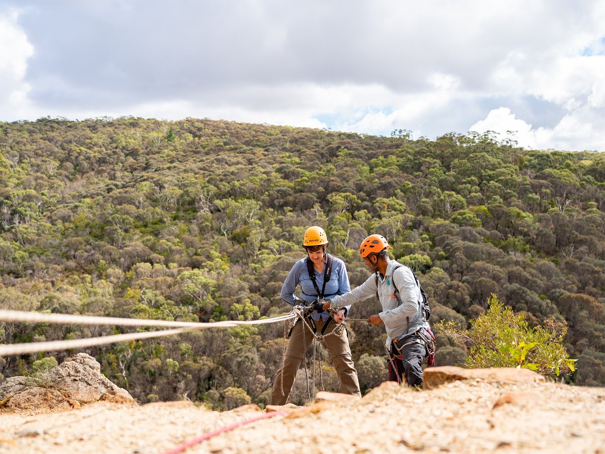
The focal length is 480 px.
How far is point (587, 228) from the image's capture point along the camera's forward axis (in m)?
37.2

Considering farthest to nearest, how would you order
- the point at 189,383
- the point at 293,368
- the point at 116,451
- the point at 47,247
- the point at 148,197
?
the point at 148,197 → the point at 47,247 → the point at 189,383 → the point at 293,368 → the point at 116,451

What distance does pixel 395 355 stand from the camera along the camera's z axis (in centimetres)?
437

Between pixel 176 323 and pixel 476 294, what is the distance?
28.1m

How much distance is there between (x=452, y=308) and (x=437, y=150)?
3479cm

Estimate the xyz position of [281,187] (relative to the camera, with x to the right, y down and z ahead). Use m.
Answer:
(-2.25, -4.28, 51.95)

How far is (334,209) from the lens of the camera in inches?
1808

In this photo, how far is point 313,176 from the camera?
53.1 meters

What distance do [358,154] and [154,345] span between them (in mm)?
40589

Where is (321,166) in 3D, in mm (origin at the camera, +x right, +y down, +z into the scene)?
(2341, -7290, 57768)

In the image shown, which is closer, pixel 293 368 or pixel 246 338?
pixel 293 368

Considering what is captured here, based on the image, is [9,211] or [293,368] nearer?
[293,368]

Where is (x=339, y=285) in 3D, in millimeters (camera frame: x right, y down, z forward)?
(393, 617, 5123)

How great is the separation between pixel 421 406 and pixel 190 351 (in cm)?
2492

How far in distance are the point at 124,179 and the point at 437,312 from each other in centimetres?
5344

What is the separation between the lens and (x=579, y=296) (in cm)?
2652

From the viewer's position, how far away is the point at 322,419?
9.31 feet

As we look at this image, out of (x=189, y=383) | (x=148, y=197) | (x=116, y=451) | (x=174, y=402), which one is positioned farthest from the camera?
(x=148, y=197)

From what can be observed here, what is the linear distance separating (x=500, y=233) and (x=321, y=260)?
37.5m

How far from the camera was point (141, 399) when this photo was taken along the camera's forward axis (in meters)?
24.2

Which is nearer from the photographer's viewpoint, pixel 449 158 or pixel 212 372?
pixel 212 372

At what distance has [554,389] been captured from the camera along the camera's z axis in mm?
3034

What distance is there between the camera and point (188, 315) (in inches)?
1156
